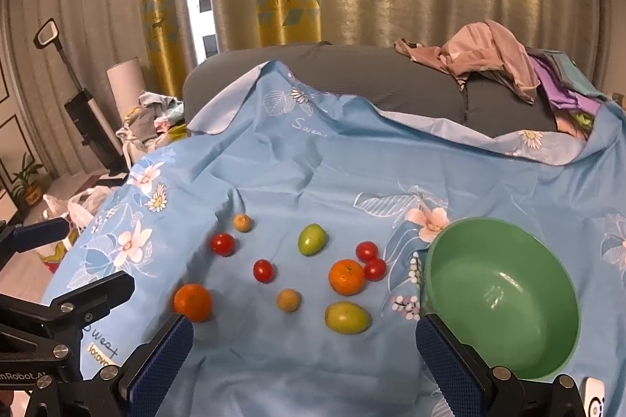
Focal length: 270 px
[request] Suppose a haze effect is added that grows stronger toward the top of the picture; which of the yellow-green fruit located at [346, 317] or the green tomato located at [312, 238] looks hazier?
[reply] the green tomato
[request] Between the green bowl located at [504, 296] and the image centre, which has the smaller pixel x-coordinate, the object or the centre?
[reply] the centre
